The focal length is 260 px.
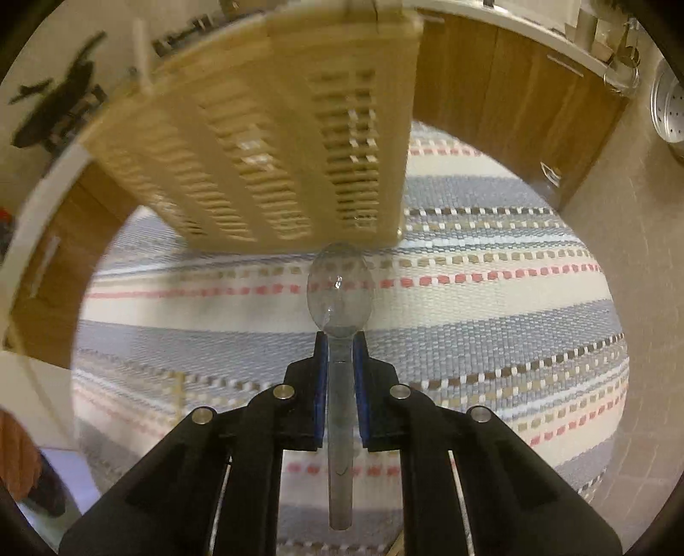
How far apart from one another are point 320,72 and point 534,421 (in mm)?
230

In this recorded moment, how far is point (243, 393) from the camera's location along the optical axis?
16.3 cm

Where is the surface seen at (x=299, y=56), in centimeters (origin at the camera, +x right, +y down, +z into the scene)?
(-1.3, -7.1, 6.1)

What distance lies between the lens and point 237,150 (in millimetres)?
101

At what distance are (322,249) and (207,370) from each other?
12.6cm

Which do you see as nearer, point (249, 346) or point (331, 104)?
point (331, 104)

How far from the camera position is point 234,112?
0.081m

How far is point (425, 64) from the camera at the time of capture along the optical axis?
0.712 metres

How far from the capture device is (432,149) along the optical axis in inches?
8.62

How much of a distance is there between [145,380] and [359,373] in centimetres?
20.6

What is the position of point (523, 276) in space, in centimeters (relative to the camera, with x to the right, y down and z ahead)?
(13.9, -0.2, 16.7)

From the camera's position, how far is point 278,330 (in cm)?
17.7

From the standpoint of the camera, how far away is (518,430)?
12.9cm

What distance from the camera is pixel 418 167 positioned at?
0.699ft

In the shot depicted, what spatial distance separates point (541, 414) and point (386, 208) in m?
0.181

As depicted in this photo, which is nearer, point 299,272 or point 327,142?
point 327,142

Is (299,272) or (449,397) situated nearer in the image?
(449,397)
